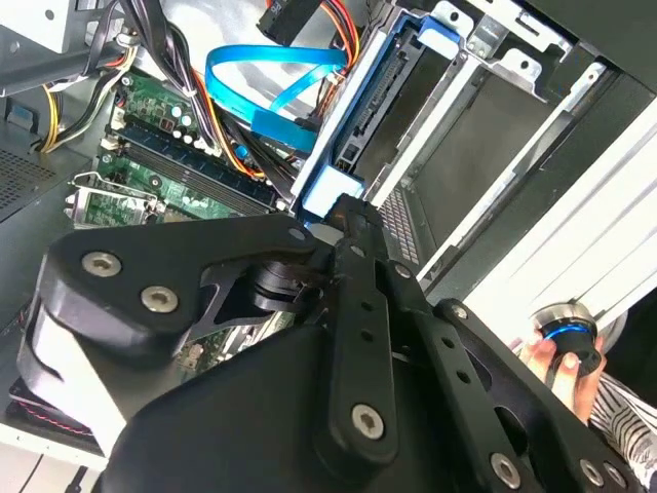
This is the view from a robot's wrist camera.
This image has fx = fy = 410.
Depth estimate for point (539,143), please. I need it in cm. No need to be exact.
17
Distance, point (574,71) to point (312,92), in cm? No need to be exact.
21
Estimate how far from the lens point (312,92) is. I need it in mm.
324
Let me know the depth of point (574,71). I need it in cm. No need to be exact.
16
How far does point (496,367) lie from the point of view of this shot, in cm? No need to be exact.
10
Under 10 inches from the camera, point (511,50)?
Yes.
